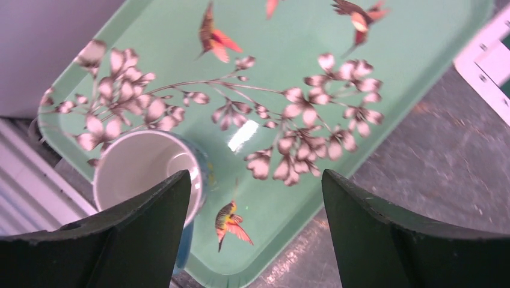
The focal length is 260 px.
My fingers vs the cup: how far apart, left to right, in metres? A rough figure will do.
Left by 0.11 metres.
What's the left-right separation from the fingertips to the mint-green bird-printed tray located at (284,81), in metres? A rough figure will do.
Right by 0.03 metres.
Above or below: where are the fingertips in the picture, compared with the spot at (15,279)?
Above.
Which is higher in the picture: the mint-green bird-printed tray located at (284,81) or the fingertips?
The mint-green bird-printed tray located at (284,81).
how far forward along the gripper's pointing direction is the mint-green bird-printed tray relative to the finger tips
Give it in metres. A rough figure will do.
Roughly 0.16 metres.
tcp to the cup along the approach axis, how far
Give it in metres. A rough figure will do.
Roughly 0.09 metres.
